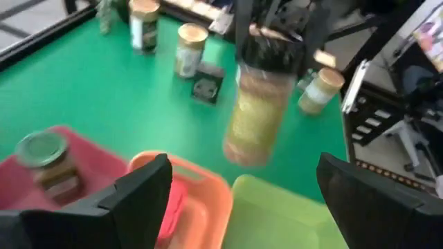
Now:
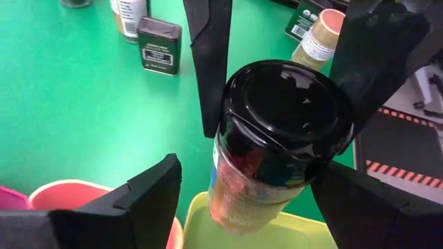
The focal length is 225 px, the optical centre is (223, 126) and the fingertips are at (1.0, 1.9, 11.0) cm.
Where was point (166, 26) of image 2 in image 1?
[216, 69]
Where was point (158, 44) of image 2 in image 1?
[208, 81]
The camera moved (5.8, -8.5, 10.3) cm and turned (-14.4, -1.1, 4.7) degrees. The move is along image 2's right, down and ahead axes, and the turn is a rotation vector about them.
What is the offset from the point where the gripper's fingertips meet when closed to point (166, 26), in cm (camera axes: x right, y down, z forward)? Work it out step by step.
Same point in image 1: (216, 69)
Lens distortion: small
With the camera's turn undone = (216, 69) rotated by (14.4, 1.1, -4.7) degrees = (212, 4)
Parallax in x = 212 - 166 = 46 px
Pixels from centre = 212 - 223 = -11 px
Depth = (focal length * move right - pixels from centre * move ahead) / parallax = (225 * 5.8 - (-11) * 10.3) / 46 = (1305 - (-113.3)) / 46 = 1418.3 / 46 = 30.8 cm
Right of the camera: about -7.9 cm
Down from the camera: about -13.8 cm
Offset = (right, down, depth) - fingertips = (-7.9, -13.8, 30.8) - (1.0, 1.9, 11.0) = (-8.9, -15.7, 19.8) cm
Would the fingertips close on that exact spot? no
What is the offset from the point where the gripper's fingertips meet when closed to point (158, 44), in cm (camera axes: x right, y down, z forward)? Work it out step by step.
Same point in image 1: (208, 81)
Lens distortion: small
With the camera's turn undone = (208, 81) rotated by (14.4, 1.1, -4.7) degrees = (205, 19)
Parallax in x = 205 - 158 = 47 px
Pixels from centre = 205 - 223 = -18 px
Depth = (focal length * move right - pixels from centre * move ahead) / parallax = (225 * 5.8 - (-18) * 10.3) / 47 = (1305 - (-185.4)) / 47 = 1490.4 / 47 = 31.7 cm
Right of the camera: about -9.3 cm
Down from the camera: about -11.7 cm
Offset = (right, down, depth) - fingertips = (-9.3, -11.7, 31.7) - (1.0, 1.9, 11.0) = (-10.3, -13.6, 20.7) cm
Would the fingertips close on that exact spot? no
